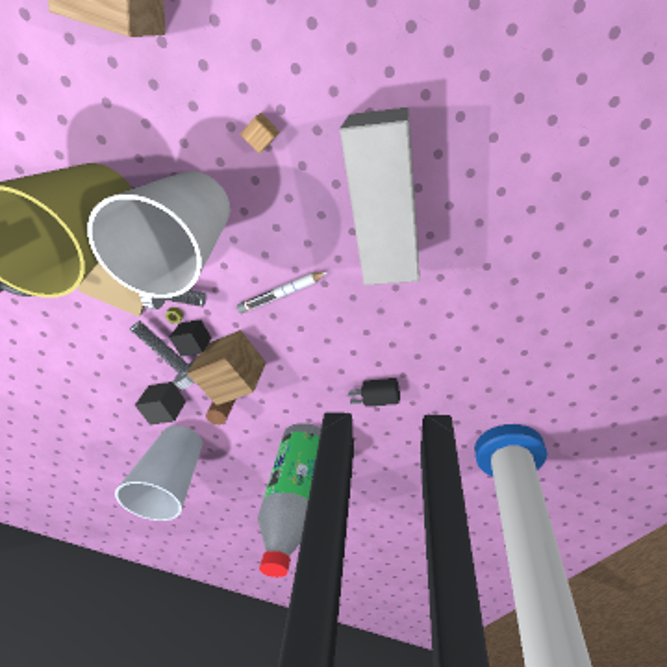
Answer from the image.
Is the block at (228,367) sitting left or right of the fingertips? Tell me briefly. Left, no doubt.
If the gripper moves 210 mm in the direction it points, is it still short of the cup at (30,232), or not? yes
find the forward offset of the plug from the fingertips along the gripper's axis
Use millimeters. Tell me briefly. The plug is 312 mm ahead.
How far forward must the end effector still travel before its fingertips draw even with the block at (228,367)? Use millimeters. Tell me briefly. About 290 mm, forward only.
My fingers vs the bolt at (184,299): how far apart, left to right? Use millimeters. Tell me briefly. 210 mm to the left.
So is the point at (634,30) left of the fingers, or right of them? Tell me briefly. Hmm, right.
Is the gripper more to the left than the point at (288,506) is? no
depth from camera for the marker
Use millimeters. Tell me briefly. Roughly 456 mm from the viewpoint.
